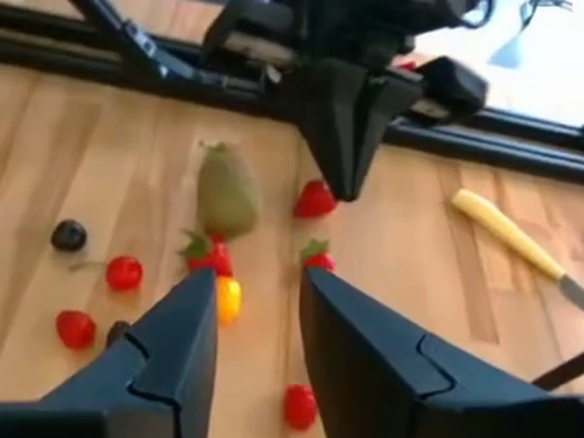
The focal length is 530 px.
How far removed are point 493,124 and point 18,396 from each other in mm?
507

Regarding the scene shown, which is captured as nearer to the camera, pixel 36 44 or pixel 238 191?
pixel 238 191

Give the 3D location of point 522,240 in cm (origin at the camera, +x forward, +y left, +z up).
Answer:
(48.9, -19.6, -1.8)

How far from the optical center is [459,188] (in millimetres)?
527

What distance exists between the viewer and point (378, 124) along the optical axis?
33.5 centimetres

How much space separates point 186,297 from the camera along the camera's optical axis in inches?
3.48

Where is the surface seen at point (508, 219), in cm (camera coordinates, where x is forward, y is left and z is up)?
(51.6, -19.5, 0.0)

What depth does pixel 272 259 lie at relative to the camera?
1.368 feet

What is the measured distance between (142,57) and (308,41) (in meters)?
0.215

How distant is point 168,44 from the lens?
517 millimetres

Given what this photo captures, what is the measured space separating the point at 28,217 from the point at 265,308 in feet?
0.631

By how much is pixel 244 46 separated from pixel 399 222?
0.784 feet

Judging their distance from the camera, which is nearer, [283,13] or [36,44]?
[283,13]

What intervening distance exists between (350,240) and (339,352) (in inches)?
14.37

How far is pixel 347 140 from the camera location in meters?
0.326

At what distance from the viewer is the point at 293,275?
1.354 feet

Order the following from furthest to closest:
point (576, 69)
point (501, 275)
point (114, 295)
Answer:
point (576, 69), point (501, 275), point (114, 295)

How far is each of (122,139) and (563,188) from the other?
434mm

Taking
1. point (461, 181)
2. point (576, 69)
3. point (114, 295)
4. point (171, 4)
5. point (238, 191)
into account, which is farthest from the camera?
point (576, 69)

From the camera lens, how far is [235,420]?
0.332 m

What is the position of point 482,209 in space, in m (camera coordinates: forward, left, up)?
(0.498, -0.166, 0.009)

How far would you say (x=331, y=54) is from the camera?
32.0 centimetres

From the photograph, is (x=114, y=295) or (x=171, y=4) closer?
(x=114, y=295)
